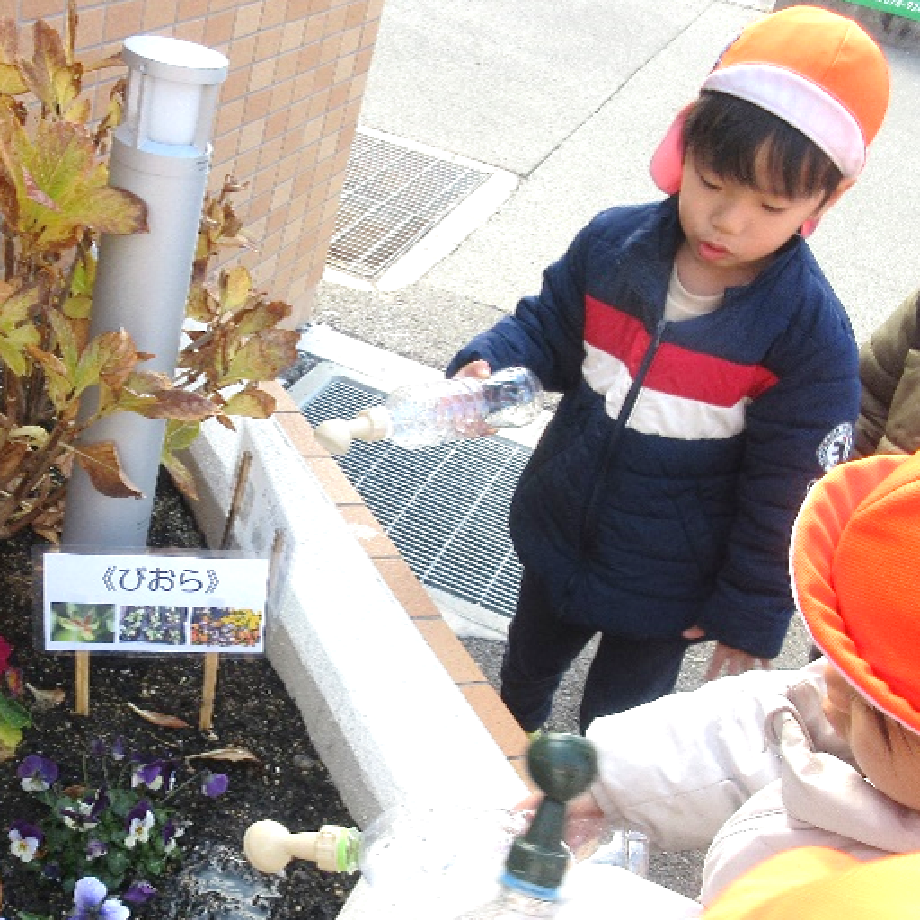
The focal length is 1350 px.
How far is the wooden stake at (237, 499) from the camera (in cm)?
222.7
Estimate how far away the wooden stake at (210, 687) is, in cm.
212.7
